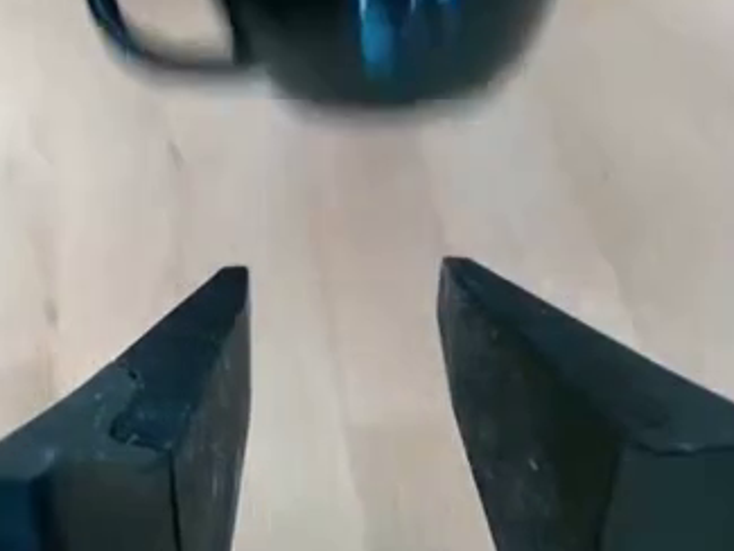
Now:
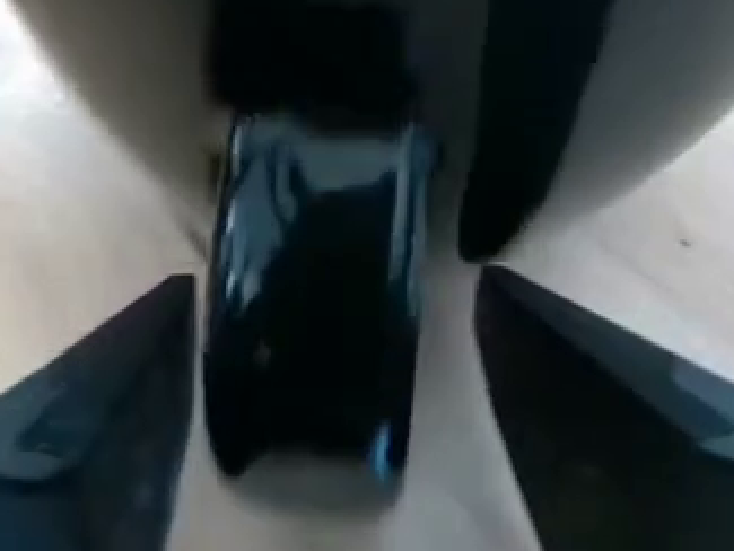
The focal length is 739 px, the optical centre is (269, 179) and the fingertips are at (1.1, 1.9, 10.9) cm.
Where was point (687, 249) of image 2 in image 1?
[609, 186]
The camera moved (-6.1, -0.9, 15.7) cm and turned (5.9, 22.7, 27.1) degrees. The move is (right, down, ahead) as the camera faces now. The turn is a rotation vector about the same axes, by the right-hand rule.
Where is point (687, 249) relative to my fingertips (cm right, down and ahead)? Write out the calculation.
Same point in image 1: (609, 186)
Lens distortion: small
Without the rotation = (609, 186) rotated by (-5.9, -22.7, -27.1) degrees = (291, 180)
Shift in x = 291 − 687 = -396 px
Pixels from centre = 291 − 269 = 22 px
Depth = (focal length × move right − pixels from centre × move ahead) ÷ shift = (739 × (-6.1) − 22 × 15.7) ÷ (-396) = (-4507.9 − 345.4) ÷ (-396) = -4853.3 ÷ (-396) = 12.3 cm
Right of the camera = (x − centre x) × depth ÷ focal length = (687 − 269) × 12.3 ÷ 739 = 7.0 cm
Down from the camera = (y − centre y) × depth ÷ focal length = (249 − 179) × 12.3 ÷ 739 = 1.2 cm
From the fingertips = (right, down, depth) − fingertips = (7.0, 1.2, 12.3) − (1.1, 1.9, 10.9) = (5.9, -0.7, 1.4) cm
Between the fingers? no
